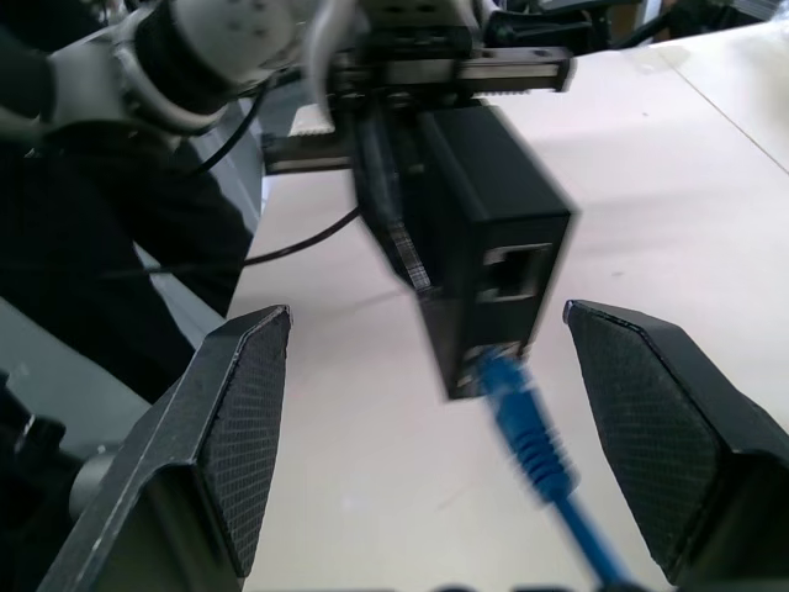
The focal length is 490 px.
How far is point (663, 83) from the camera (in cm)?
44.8
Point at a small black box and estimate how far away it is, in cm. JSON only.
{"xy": [486, 218], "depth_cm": 9.2}
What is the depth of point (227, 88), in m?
0.24
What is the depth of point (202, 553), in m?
0.06
